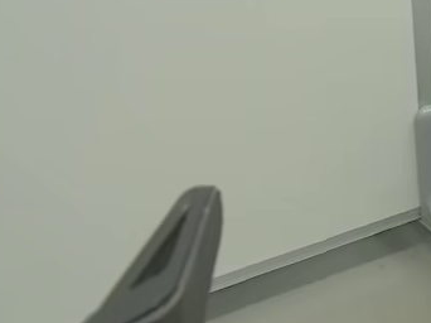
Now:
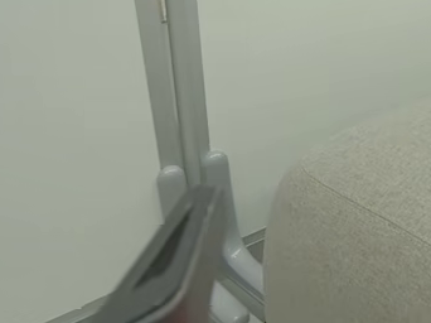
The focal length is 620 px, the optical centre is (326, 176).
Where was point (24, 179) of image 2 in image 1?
[300, 111]
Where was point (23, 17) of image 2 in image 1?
out of view
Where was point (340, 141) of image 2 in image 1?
out of view
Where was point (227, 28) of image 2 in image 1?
out of view
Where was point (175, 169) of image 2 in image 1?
out of view
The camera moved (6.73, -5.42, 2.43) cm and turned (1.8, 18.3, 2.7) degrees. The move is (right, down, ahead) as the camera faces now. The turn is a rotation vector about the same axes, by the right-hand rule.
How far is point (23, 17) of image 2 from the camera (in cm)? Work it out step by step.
Same point in image 1: out of view, so can't triangulate
Depth ≈ 65.5 cm
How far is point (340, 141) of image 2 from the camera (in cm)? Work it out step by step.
Same point in image 1: out of view, so can't triangulate
Depth ≈ 64.5 cm
